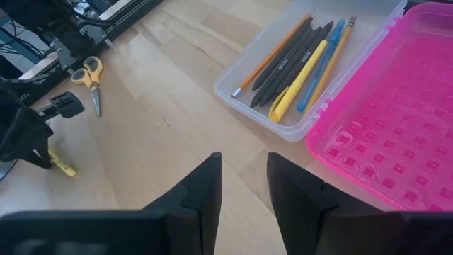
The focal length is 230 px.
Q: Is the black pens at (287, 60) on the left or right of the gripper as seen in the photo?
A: Pretty sure it's right.
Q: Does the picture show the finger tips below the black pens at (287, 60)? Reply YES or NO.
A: YES.
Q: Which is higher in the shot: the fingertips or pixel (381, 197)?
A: In the shot, the fingertips appear higher than pixel (381, 197).
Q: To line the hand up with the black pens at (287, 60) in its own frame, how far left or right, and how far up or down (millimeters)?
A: It's 71 mm right and 32 mm up.
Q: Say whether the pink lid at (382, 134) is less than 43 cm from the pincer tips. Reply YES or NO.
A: YES
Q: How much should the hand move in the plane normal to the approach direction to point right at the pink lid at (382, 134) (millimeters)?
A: You'd move 140 mm right and 28 mm down.
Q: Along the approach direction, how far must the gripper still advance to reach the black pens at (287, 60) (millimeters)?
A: I'd say 223 mm.
